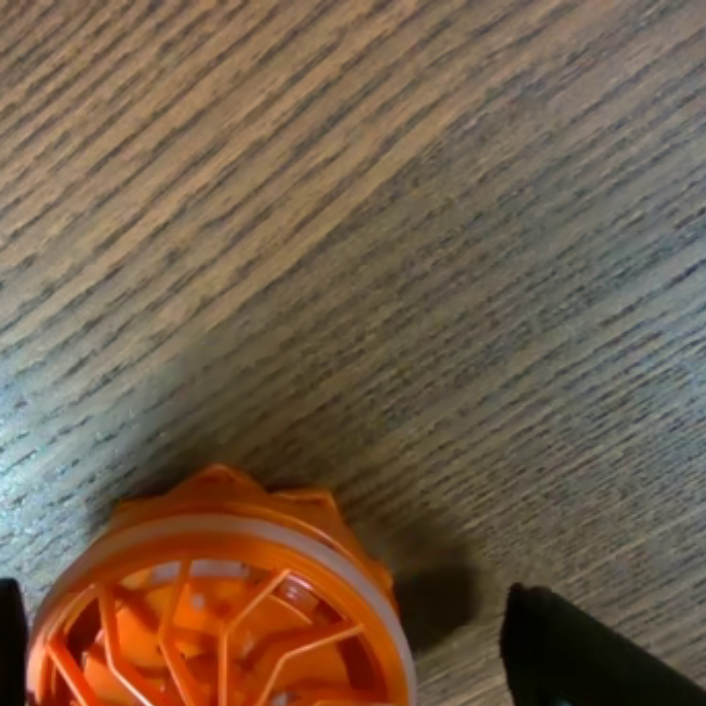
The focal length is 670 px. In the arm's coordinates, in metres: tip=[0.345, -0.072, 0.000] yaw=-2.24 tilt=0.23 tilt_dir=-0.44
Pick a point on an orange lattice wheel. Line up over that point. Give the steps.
Orange lattice wheel: pixel (217, 634)
Spot straight below the gripper: (280, 613)
Offset right in the picture ~ -0.007 m
Offset up in the picture ~ 0.004 m
Picture right, in the arm's axes = (cos(yaw), sin(yaw)) = (cos(-2.24), sin(-2.24)) = (-0.620, -0.784)
Picture up, in the arm's axes = (-sin(yaw), cos(yaw)) = (0.784, -0.620)
Move = offset right * picture right + offset up * picture up = -0.007 * (-0.620, -0.784) + 0.004 * (0.784, -0.620) = (0.007, 0.003) m
Target = tip + move = (0.345, -0.072) + (0.007, 0.003) = (0.352, -0.069) m
Distance to move = sqrt(0.007**2 + 0.003**2) = 0.008 m
Lined up before moving (within 0.02 m)? 0.008 < 0.02, so yes
